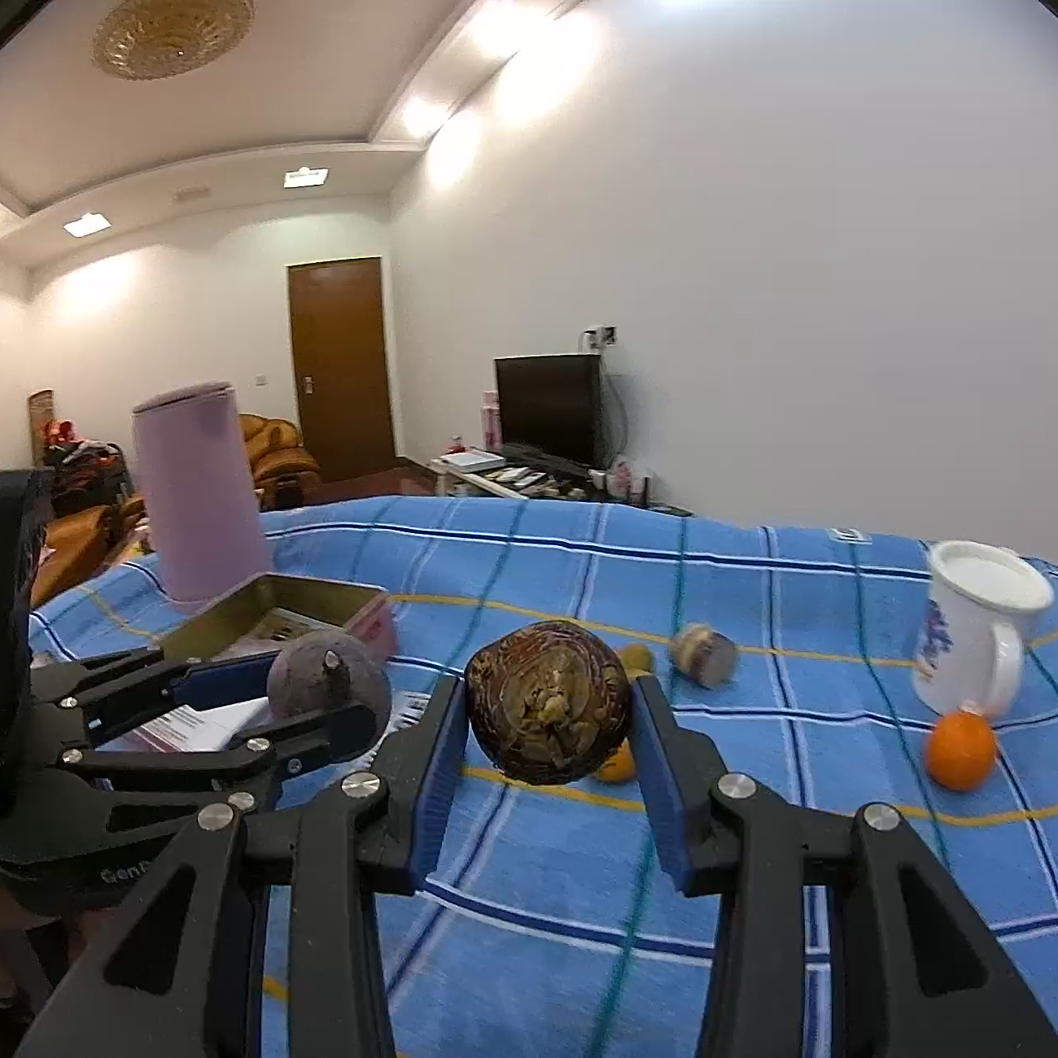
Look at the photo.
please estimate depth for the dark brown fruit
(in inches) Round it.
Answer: The dark brown fruit sits about 4 in away.
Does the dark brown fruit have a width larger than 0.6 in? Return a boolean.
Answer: true
